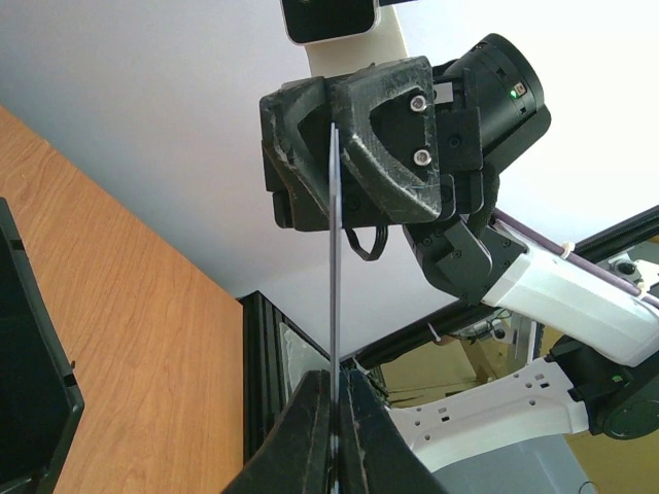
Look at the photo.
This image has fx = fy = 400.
[request] How far from the surface at (596, 240) is the surface at (397, 78)?
A. 1.199 m
B. 0.754 m
[reply] B.
[request] Give me the range from the camera to the surface at (155, 307).
A. 0.443 m
B. 0.070 m
C. 0.239 m
D. 0.130 m
[reply] A.
[request] Less than 0.07 m from the camera: is that where the surface at (397, 78) is?
A. No
B. Yes
[reply] A.
[request] Which is closer to the camera if you compare the surface at (631, 402) and the surface at (293, 281)?
A. the surface at (631, 402)
B. the surface at (293, 281)
[reply] A.
[request] Quick one: the surface at (596, 240) or the surface at (561, 111), which is farther out from the camera?
A. the surface at (561, 111)
B. the surface at (596, 240)
[reply] B.
[request] Work out how far the surface at (637, 288) is from the camera's viewpoint.
A. 0.235 m
B. 0.362 m
[reply] B.
